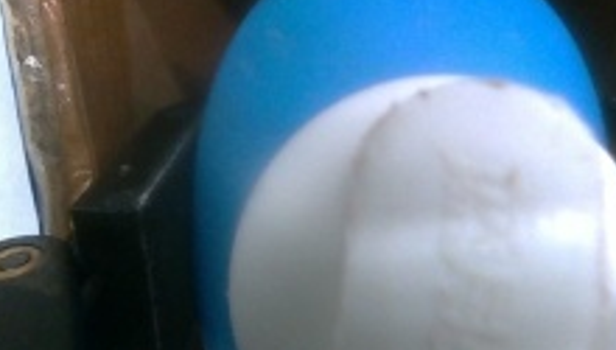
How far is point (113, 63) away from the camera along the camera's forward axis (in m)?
0.09

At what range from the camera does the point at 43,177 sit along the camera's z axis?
0.243 feet

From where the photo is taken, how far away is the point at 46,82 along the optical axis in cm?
8.0

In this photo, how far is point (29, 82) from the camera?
7.9cm

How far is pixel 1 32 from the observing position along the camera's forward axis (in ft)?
0.82

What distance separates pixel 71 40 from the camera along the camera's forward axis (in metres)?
0.08

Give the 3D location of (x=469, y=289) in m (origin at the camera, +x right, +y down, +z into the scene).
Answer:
(0.016, 0.011, 0.059)

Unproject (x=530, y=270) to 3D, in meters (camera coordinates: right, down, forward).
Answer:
(0.021, 0.009, 0.058)

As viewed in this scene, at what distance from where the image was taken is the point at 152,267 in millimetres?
71

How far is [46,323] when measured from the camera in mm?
62

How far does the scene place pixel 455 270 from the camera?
5.9 centimetres

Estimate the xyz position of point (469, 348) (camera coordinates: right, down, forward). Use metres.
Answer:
(0.016, 0.017, 0.059)
